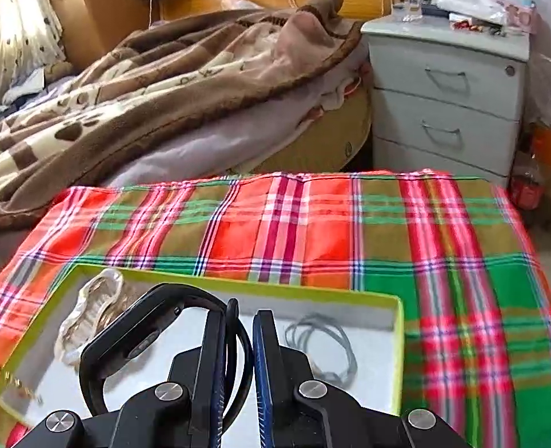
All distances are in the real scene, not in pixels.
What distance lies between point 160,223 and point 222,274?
4.26 inches

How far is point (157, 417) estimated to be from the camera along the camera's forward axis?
2.56 inches

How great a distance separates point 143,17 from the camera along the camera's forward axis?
167.9cm

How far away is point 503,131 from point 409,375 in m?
0.69

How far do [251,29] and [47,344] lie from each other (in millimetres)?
1023

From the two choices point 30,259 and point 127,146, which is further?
point 127,146

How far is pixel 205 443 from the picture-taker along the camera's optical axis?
0.06 metres

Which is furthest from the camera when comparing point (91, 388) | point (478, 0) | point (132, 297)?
point (478, 0)

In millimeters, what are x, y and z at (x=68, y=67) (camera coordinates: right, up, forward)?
(-1379, 1096, 1934)

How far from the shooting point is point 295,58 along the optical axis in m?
0.75

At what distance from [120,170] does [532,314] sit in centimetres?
58.6

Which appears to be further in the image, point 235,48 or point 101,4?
point 101,4

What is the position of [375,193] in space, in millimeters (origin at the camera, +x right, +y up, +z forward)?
(101, 30, 344)

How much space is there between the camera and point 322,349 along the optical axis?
0.23m

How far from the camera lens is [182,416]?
7.0 centimetres

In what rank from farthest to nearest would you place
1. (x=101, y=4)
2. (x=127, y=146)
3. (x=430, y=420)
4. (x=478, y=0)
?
(x=101, y=4)
(x=478, y=0)
(x=127, y=146)
(x=430, y=420)

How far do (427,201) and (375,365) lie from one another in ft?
0.60

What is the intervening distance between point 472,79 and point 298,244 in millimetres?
628

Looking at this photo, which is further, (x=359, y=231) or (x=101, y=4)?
(x=101, y=4)

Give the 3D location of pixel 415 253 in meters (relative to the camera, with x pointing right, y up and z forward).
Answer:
(0.119, -0.024, 0.282)

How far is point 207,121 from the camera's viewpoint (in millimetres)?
601

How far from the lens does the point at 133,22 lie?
1.66 metres

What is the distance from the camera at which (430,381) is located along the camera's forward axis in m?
0.20
